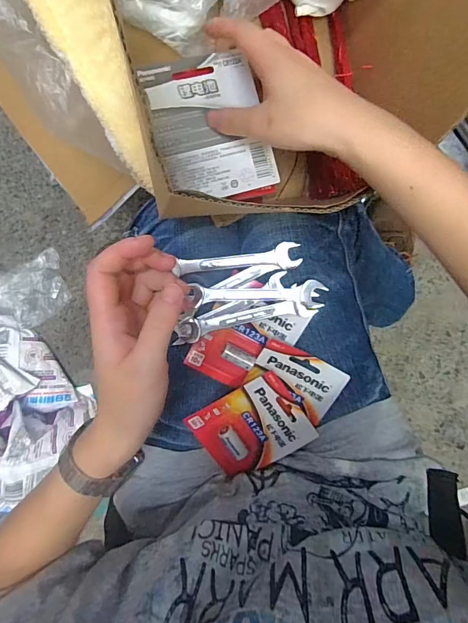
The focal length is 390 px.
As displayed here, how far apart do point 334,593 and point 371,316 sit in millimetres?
410

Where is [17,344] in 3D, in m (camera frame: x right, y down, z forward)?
(-0.446, 0.066, 0.788)

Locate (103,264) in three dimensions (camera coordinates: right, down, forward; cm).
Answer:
(-8.0, -2.9, 23.3)

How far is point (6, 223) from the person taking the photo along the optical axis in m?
0.781

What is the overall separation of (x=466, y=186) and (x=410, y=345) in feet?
2.235

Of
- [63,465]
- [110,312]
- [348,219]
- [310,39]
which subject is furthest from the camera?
[348,219]

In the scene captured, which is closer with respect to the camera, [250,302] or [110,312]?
[110,312]

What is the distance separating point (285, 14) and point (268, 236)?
7.90 inches

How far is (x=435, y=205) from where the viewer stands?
0.228 metres

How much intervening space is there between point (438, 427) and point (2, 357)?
0.921 metres

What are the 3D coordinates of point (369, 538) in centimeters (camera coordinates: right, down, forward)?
(10.1, 17.0, 31.3)

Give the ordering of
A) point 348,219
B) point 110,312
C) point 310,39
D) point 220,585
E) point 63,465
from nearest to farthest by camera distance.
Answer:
point 110,312 → point 63,465 → point 220,585 → point 310,39 → point 348,219

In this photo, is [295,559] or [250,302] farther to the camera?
[250,302]

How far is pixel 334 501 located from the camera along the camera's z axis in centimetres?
40.6

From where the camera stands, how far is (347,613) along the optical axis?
26.9cm

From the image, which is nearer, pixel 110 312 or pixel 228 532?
pixel 110 312

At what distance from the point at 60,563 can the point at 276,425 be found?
0.222 metres

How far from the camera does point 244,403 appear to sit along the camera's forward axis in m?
0.409

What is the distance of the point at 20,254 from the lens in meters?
0.795

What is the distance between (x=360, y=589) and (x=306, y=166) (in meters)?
0.327

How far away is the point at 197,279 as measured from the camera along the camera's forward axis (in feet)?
1.297

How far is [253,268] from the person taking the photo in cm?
39.1

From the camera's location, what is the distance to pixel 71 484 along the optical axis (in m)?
0.271
